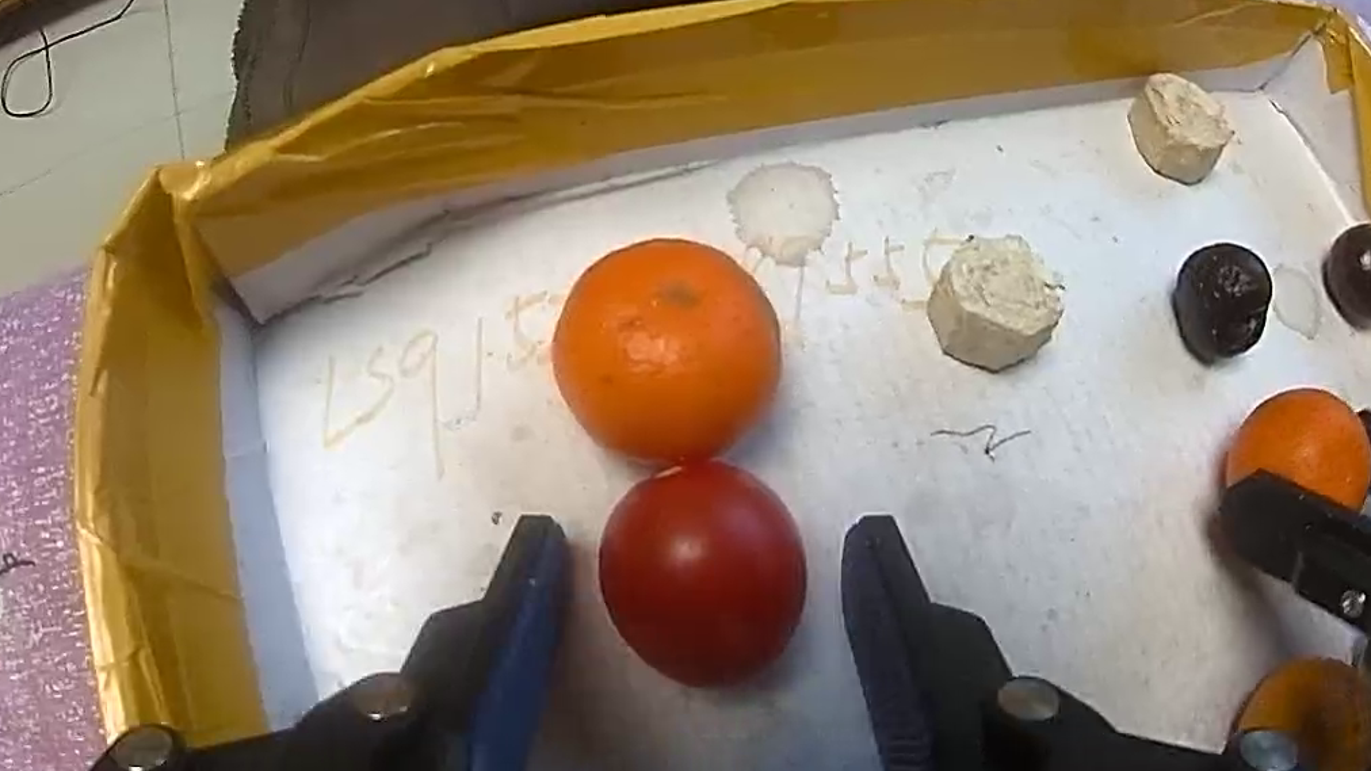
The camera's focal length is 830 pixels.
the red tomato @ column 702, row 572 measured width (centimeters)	2.8
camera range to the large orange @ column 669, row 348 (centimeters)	11.4
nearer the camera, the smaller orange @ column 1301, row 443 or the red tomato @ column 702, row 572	red tomato
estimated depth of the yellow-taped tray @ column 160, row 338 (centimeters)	10.0
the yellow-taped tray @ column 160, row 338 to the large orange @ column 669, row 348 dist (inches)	2.9
